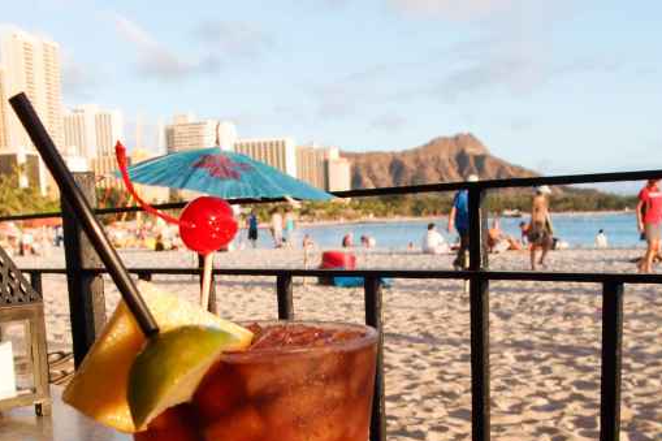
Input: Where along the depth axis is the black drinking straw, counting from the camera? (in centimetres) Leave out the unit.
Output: 40.5
